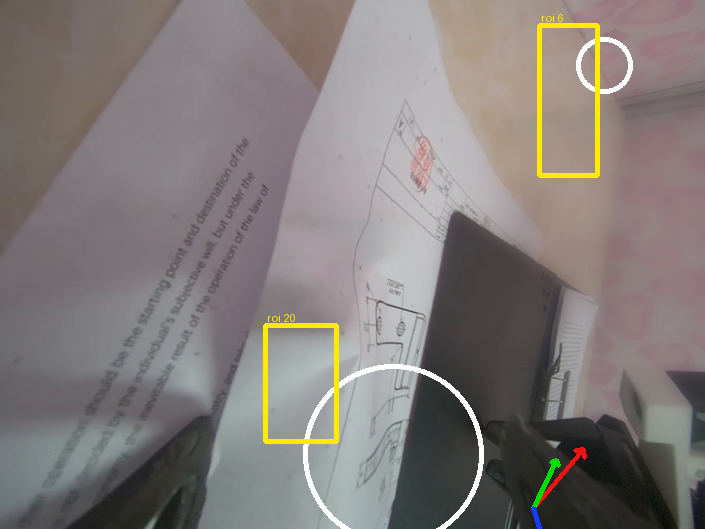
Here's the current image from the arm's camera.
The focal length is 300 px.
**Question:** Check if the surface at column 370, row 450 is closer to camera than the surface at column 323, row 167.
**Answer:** No.

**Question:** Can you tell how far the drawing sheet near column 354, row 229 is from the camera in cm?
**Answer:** Close to 13.1 centimetres.

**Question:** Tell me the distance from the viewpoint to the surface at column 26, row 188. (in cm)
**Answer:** The surface at column 26, row 188 sits about 6.6 centimetres away.

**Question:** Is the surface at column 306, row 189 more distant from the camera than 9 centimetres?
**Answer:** Yes.

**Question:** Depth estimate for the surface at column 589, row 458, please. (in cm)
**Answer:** It's roughly 22.6 centimetres from the lens.

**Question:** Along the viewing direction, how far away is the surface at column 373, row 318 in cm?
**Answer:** 14.6 centimetres, roughly.

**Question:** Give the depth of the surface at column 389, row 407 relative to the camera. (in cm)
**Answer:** Roughly 16.4 centimetres.

